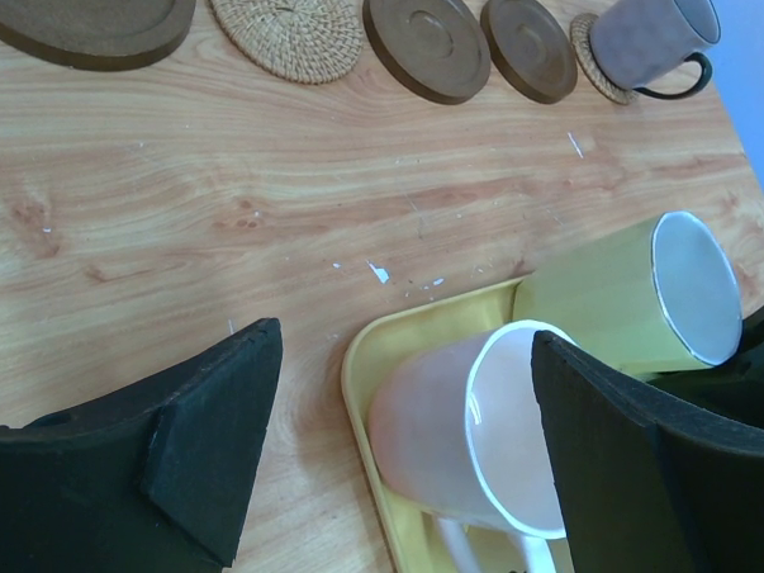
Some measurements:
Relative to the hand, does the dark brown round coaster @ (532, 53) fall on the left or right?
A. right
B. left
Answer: A. right
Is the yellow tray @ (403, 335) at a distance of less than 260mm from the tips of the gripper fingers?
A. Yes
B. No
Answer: A. Yes
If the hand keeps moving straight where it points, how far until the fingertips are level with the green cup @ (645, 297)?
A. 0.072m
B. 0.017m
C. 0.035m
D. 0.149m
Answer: A. 0.072m
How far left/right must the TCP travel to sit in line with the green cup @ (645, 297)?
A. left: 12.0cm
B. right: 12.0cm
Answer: B. right: 12.0cm
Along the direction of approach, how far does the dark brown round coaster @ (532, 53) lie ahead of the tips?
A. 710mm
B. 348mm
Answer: B. 348mm
